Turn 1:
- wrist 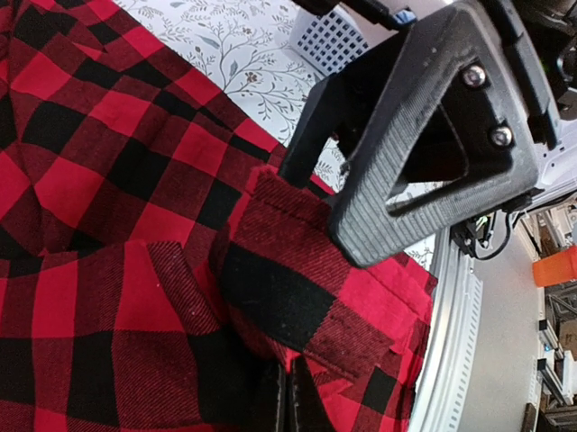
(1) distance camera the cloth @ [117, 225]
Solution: 18.7 centimetres
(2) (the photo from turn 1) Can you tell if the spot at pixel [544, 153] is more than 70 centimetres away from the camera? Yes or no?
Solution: No
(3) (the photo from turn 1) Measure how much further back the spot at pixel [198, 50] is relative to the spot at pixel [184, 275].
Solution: 19.1 centimetres
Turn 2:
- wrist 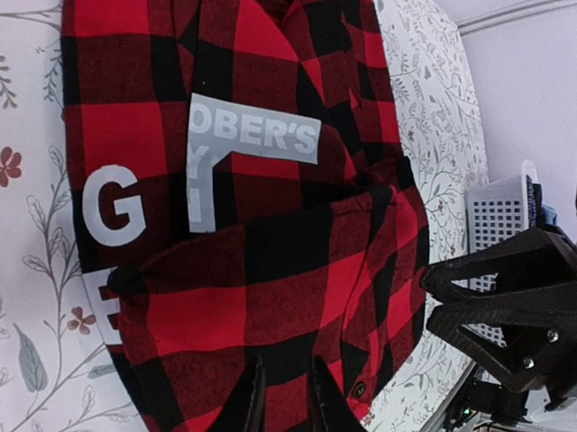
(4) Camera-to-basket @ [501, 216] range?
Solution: 36.1 centimetres
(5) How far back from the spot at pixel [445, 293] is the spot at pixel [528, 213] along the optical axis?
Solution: 18.1 centimetres
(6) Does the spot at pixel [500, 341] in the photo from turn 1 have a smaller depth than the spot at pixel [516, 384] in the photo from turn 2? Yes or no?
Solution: No
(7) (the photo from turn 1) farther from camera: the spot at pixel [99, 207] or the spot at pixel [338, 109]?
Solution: The spot at pixel [99, 207]
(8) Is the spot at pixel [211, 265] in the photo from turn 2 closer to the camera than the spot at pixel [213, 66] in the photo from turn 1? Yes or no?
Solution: Yes
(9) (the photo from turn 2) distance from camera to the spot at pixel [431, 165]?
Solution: 34.5 centimetres
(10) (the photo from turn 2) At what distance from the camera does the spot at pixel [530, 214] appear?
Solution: 31.9 centimetres
